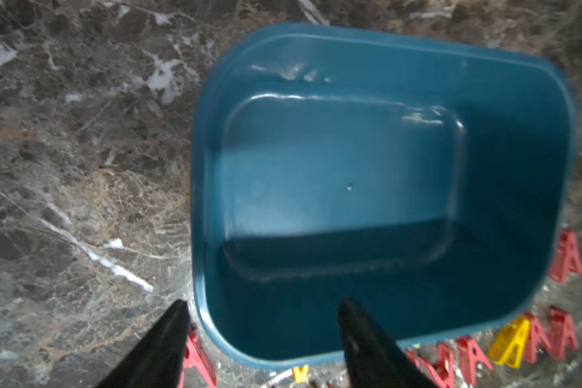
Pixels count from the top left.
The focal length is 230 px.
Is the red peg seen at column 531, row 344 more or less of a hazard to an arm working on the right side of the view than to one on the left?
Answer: More
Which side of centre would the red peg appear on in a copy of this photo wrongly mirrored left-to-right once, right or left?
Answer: Left
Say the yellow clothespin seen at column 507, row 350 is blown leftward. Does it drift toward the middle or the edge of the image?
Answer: The middle
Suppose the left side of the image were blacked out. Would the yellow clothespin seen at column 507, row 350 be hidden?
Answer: No
